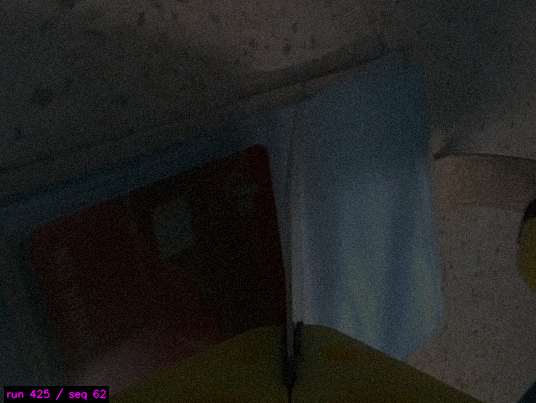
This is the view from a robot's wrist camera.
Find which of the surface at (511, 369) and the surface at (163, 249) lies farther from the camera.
the surface at (511, 369)
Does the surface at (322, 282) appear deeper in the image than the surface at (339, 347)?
yes
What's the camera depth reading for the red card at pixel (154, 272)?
around 0.112 m
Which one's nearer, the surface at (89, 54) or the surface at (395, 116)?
the surface at (89, 54)
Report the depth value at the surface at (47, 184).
around 0.100 m
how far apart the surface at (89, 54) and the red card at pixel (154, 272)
around 0.045 m
